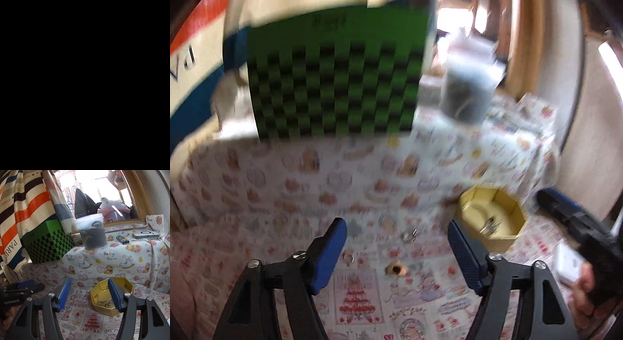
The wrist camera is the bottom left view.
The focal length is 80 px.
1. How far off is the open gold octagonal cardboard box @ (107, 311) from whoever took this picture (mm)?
around 146 mm
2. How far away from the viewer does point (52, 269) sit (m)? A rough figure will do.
around 0.31 m
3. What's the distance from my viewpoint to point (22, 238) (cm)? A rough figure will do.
around 26 cm
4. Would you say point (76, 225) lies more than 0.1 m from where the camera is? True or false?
true
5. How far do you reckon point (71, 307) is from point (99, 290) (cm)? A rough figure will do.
around 11 cm
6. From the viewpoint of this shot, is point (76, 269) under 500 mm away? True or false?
true
